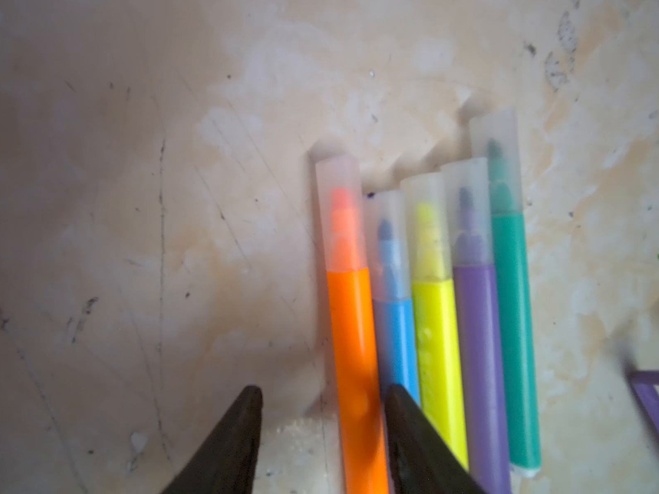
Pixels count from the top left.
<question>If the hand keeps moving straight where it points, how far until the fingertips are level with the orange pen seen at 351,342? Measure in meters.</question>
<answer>0.008 meters along the approach axis.</answer>
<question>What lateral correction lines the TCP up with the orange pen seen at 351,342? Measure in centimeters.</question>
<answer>1.0 centimeters right.</answer>
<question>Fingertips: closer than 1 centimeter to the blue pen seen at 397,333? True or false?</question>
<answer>false</answer>
